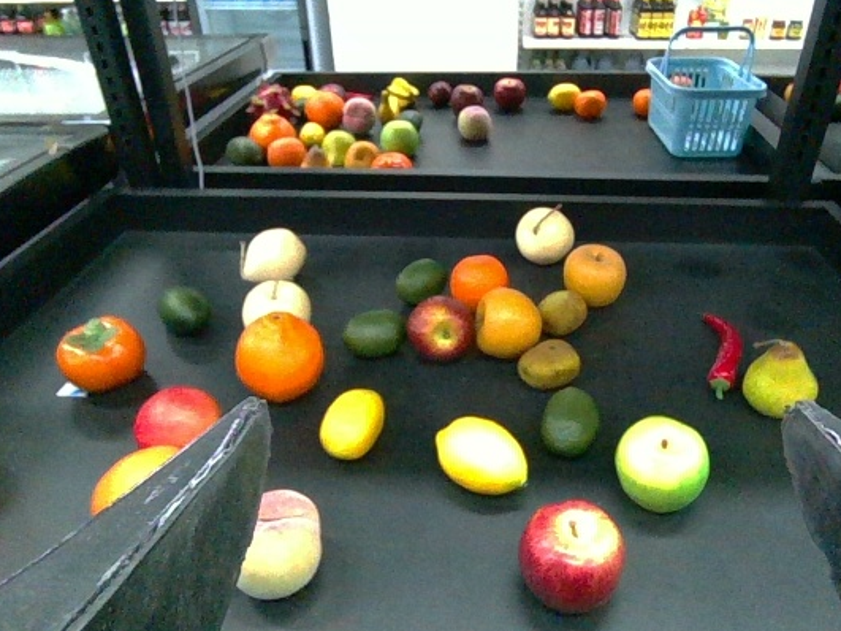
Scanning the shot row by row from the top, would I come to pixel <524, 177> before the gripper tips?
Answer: Yes
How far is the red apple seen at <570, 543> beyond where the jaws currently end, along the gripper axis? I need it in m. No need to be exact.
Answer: Roughly 0.25 m
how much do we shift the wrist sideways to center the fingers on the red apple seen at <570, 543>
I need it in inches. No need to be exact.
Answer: 3 in right
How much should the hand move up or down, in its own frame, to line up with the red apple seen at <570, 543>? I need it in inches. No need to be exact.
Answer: 14 in down
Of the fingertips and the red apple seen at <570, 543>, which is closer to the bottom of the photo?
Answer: The red apple seen at <570, 543>
